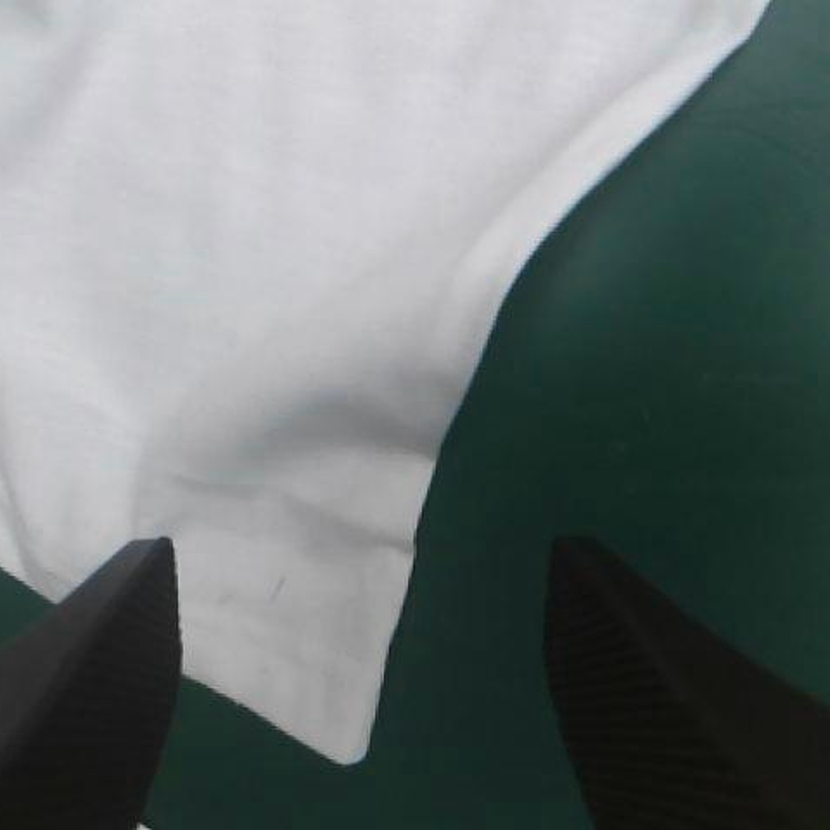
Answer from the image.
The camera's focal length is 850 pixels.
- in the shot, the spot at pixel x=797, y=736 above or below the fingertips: below
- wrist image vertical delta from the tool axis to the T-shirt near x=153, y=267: up by 3.2cm
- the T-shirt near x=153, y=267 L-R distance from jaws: left by 4.1cm
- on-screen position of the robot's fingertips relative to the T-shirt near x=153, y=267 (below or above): below
